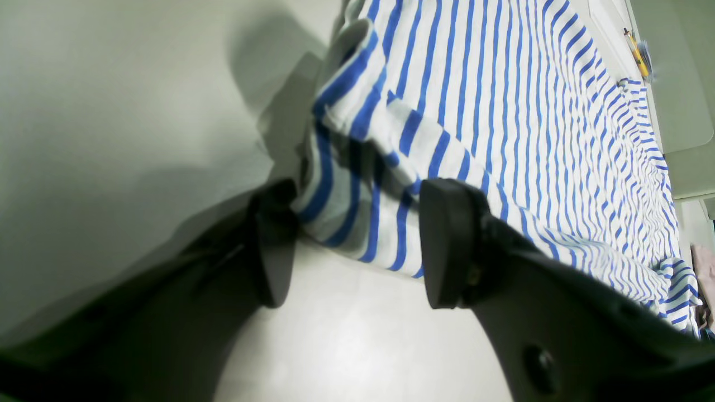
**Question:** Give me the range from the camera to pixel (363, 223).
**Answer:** around 0.135 meters

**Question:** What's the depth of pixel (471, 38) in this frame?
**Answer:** around 0.229 meters

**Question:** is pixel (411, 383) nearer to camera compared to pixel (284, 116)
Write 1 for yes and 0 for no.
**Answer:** 0

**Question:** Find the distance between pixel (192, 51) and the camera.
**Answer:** around 0.110 meters

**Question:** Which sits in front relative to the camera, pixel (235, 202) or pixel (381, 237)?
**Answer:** pixel (235, 202)

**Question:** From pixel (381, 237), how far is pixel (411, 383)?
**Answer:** around 0.075 meters

